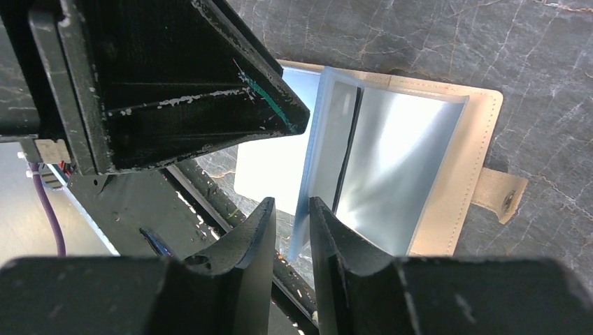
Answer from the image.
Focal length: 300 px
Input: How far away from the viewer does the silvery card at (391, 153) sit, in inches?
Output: Roughly 6.9 inches from the viewpoint.
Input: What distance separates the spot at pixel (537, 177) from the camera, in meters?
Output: Looks like 0.158 meters.
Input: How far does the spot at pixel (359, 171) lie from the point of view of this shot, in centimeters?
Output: That's 18.4 centimeters.
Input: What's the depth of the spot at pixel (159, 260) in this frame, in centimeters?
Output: It's 3.3 centimeters away.
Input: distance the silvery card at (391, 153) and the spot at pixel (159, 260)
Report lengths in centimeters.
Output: About 16.0 centimeters apart.
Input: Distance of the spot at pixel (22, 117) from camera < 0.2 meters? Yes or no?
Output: Yes
